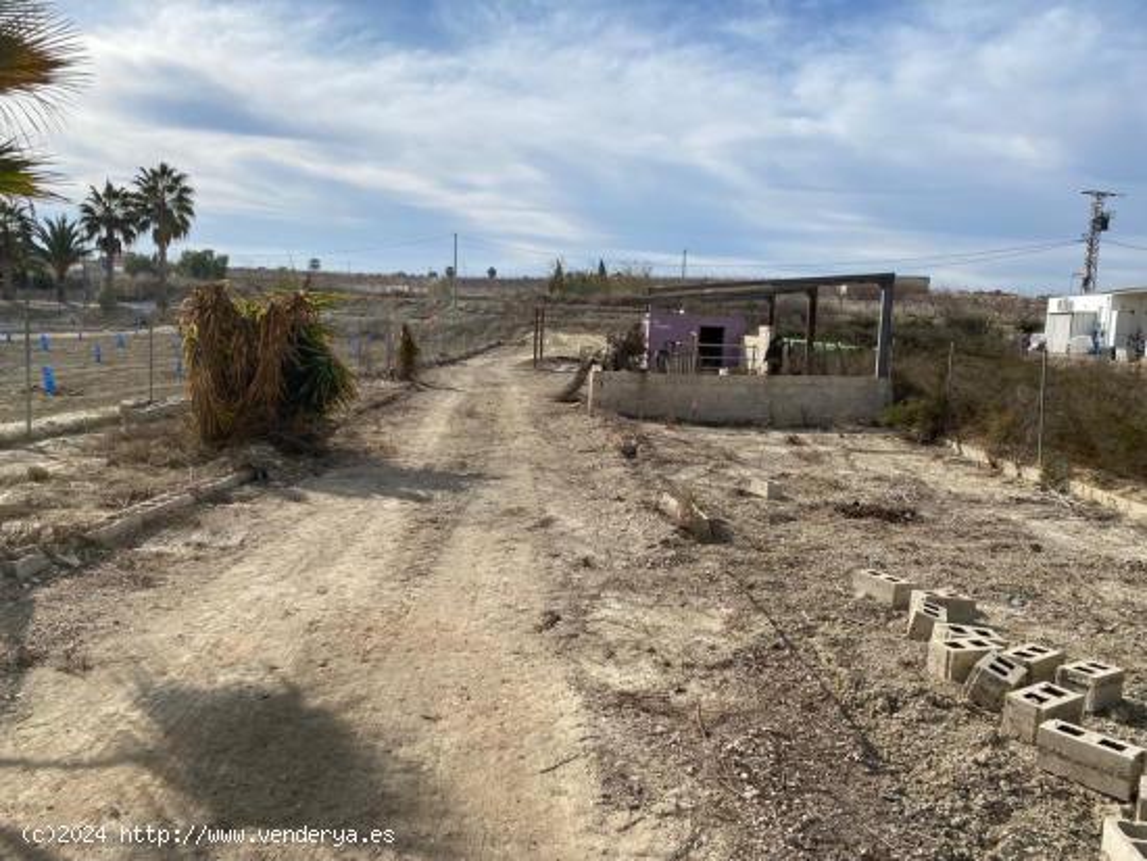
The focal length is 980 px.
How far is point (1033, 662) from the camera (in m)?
5.969
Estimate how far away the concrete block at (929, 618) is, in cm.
694.9
